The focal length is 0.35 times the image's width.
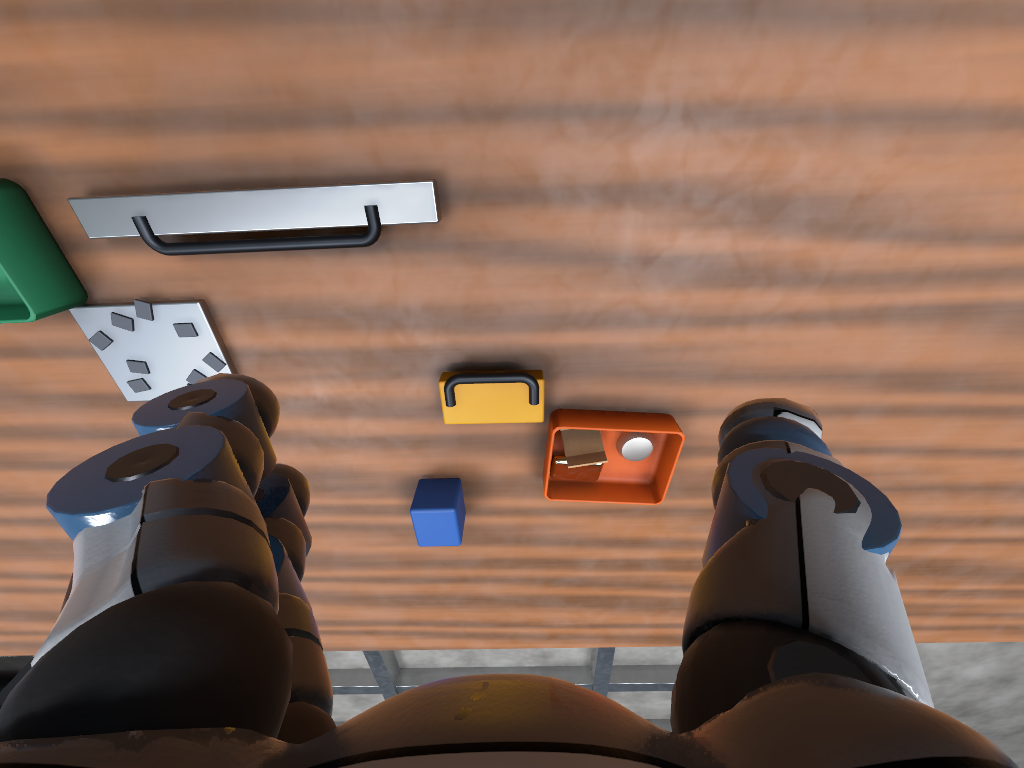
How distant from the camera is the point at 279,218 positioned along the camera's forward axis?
0.982ft

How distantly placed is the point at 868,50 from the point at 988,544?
2.043 ft

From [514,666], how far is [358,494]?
8.158 feet

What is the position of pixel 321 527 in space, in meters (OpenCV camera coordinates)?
(-0.244, 0.183, 0.498)

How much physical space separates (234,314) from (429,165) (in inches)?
8.83

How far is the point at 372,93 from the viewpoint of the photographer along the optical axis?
0.272m

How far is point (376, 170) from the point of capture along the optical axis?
0.970 feet

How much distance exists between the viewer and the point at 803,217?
1.015 ft

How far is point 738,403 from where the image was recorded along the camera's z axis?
0.398m

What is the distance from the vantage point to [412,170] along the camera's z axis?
0.295 m

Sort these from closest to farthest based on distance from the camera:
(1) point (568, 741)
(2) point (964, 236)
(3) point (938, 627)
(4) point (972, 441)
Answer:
(1) point (568, 741), (2) point (964, 236), (4) point (972, 441), (3) point (938, 627)

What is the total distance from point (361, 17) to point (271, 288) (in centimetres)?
21.1

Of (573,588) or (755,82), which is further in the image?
(573,588)

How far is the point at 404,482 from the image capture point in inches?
17.99

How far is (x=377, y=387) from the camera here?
39.2 cm

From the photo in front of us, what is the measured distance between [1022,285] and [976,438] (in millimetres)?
176

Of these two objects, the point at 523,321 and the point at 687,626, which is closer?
the point at 687,626

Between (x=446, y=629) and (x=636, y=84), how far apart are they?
0.713m

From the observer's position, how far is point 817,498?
6.8cm

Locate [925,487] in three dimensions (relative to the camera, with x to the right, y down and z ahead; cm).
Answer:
(48.2, 12.1, 45.4)

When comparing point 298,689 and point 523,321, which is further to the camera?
point 523,321

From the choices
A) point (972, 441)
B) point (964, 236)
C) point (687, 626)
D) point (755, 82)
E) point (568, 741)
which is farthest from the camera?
point (972, 441)

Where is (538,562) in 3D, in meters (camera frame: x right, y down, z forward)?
(0.036, 0.243, 0.529)
